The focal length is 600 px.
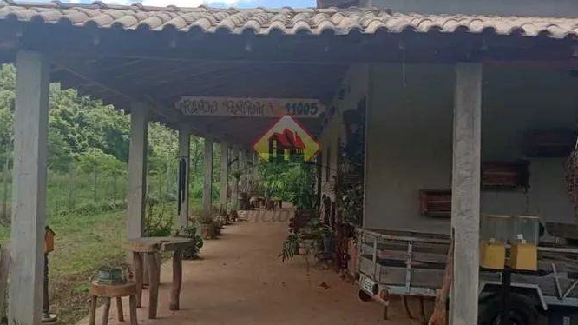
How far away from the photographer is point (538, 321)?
5428mm

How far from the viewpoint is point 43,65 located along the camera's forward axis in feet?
16.0

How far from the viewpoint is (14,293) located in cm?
479

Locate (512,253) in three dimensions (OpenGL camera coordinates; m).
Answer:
(1.96, -0.79, -5.21)

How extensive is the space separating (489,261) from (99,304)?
4830 mm

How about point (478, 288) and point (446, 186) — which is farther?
point (446, 186)

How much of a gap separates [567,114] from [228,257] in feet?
22.4

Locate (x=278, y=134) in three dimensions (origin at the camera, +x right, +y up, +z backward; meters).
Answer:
(-0.25, 0.64, -13.55)

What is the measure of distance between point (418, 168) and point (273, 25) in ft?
11.4

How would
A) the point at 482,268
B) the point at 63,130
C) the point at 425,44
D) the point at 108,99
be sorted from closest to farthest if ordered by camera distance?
the point at 425,44 → the point at 482,268 → the point at 108,99 → the point at 63,130

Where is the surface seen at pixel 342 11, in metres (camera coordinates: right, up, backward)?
(0.52, 1.47, -5.83)

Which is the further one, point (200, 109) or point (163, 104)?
point (163, 104)

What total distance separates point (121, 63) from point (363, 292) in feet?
13.0

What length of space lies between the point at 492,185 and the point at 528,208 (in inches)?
19.9

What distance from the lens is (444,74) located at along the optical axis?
7083mm

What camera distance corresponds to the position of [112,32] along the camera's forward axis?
177 inches

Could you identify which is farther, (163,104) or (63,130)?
(63,130)

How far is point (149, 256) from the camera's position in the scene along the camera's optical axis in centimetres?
678

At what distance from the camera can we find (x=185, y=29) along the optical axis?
4379 mm

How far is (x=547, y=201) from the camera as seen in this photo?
7026 millimetres

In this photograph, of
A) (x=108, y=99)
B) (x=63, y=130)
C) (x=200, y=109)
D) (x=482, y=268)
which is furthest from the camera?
(x=63, y=130)

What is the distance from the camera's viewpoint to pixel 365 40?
14.7 ft

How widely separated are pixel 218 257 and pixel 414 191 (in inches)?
213
